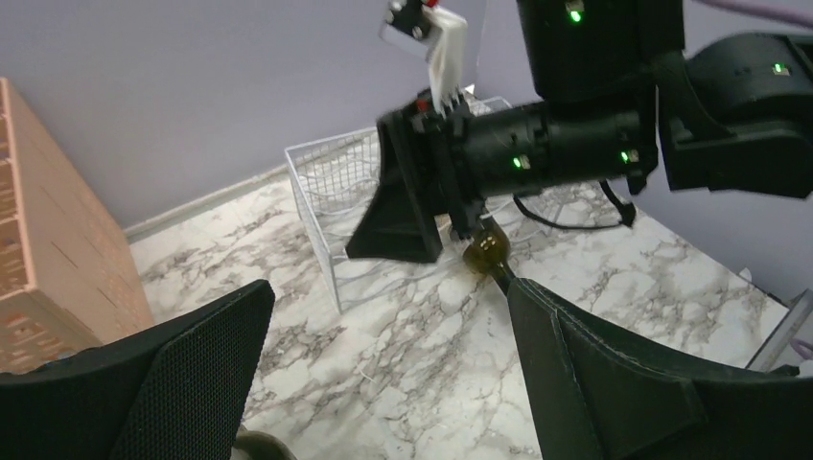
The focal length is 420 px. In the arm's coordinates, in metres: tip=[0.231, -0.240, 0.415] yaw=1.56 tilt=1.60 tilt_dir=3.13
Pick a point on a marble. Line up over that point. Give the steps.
Marble: pixel (387, 380)
Going straight down, the gripper lands: below the image
Offset right in the image ≈ 0.002 m
Offset up in the image ≈ 0.130 m
Image right, in the arm's axes = (cos(yaw), sin(yaw)) = (cos(1.56), sin(1.56)) = (0.011, 1.000)
Image up, in the arm's axes = (-sin(yaw), cos(yaw)) = (-1.000, 0.011)
Move = offset right · image right + offset up · image up = 0.002 · (0.011, 1.000) + 0.130 · (-1.000, 0.011) = (-0.130, 0.003) m
Target = tip + move = (0.231, -0.240) + (-0.130, 0.003) = (0.101, -0.237) m
Distance to move = √((-0.130)² + 0.003²) = 0.130 m
Already lined up (within 0.02 m)? 0.130 ≥ 0.02, so no
